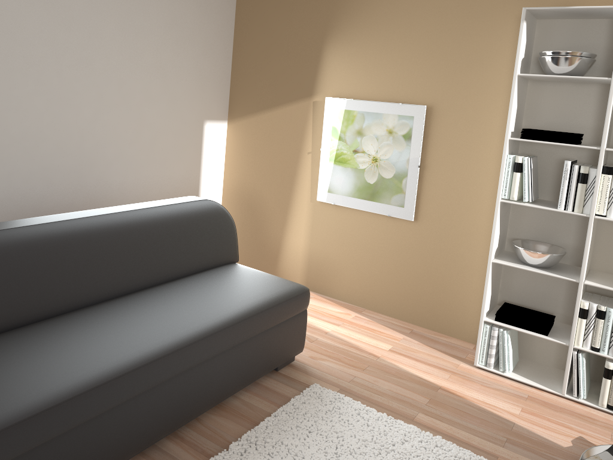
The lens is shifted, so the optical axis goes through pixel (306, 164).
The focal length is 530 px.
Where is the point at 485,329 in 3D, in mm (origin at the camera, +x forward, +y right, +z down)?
(3193, 1083, 995)

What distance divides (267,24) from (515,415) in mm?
3272

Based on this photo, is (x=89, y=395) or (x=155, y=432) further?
(x=155, y=432)

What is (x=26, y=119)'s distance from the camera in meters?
3.18

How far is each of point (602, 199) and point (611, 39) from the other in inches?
36.7

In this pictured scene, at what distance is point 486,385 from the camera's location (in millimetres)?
3025

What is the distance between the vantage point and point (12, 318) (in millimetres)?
2172

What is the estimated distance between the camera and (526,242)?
129 inches

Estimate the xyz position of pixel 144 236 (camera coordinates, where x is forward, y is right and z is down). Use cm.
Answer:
(282, -87, 38)

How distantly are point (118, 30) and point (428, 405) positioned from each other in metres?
3.03

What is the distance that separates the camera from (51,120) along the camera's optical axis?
3.31m

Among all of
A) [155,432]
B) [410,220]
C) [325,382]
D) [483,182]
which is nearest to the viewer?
[155,432]

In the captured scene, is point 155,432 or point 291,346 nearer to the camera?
point 155,432

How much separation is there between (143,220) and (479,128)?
217 centimetres

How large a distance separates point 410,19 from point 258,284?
209 centimetres

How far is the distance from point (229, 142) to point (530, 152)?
8.20 ft

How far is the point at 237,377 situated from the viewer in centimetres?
260

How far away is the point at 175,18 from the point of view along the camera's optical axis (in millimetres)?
4014

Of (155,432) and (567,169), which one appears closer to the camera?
(155,432)

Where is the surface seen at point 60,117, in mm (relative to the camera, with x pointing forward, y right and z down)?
(3356, -1569, -304)

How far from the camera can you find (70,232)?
8.27 ft

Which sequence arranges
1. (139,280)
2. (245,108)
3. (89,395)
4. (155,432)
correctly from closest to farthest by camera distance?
1. (89,395)
2. (155,432)
3. (139,280)
4. (245,108)

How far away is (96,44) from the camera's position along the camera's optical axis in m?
3.50
